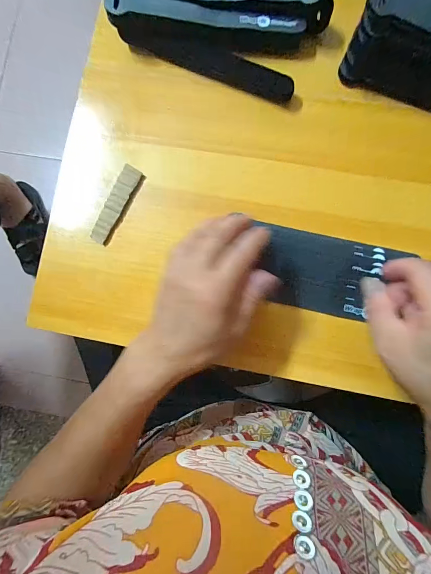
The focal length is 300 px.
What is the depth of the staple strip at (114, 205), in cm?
32.1
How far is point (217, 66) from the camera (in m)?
0.32
